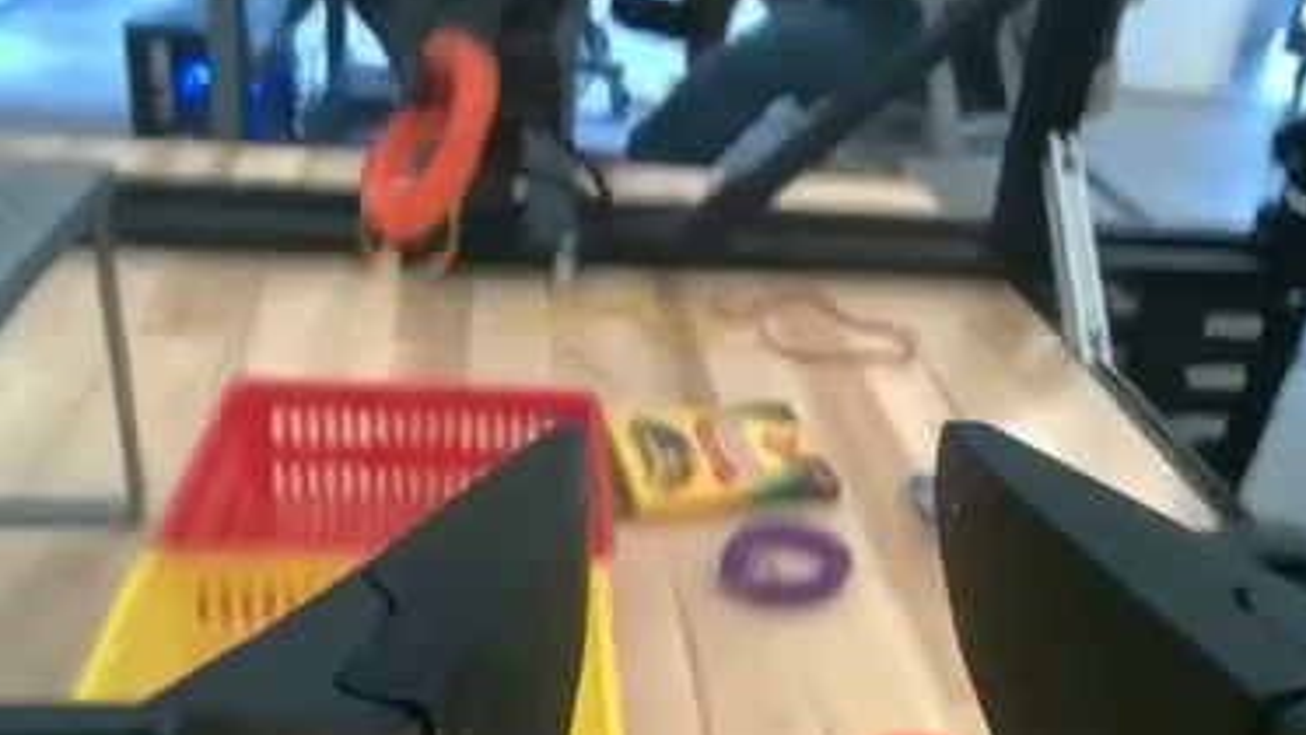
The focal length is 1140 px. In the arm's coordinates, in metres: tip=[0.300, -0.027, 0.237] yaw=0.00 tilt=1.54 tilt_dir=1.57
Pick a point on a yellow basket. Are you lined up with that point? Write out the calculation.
Yellow basket: at (197, 600)
Spot straight below the gripper: below the picture
Error right in the picture ≈ -0.151 m
Error up in the picture ≈ 0.211 m
Picture right, in the arm's axes = (cos(yaw), sin(yaw)) = (cos(0.00), sin(0.00)) = (1.000, 0.000)
Picture up, in the arm's axes = (-sin(yaw), cos(yaw)) = (0.000, 1.000)
Move = error right · picture right + error up · picture up = -0.151 · (1.000, 0.000) + 0.211 · (0.000, 1.000) = (-0.151, 0.211) m
New position = tip + move = (0.300, -0.027) + (-0.151, 0.211) = (0.149, 0.184) m
Distance to move = √((-0.151)² + 0.211²) = 0.259 m
Lined up (within 0.02 m)? 0.259 ≥ 0.02, so no
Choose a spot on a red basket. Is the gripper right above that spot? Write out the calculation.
Red basket: at (330, 463)
Spot straight below the gripper: below the picture
Error right in the picture ≈ -0.139 m
Error up in the picture ≈ 0.322 m
Picture right, in the arm's axes = (cos(yaw), sin(yaw)) = (cos(0.00), sin(0.00)) = (1.000, 0.000)
Picture up, in the arm's axes = (-sin(yaw), cos(yaw)) = (0.000, 1.000)
Move = error right · picture right + error up · picture up = -0.139 · (1.000, 0.000) + 0.322 · (0.000, 1.000) = (-0.139, 0.322) m
New position = tip + move = (0.300, -0.027) + (-0.139, 0.322) = (0.161, 0.295) m
Distance to move = √((-0.139)² + 0.322²) = 0.351 m
Lined up (within 0.02 m)? 0.351 ≥ 0.02, so no
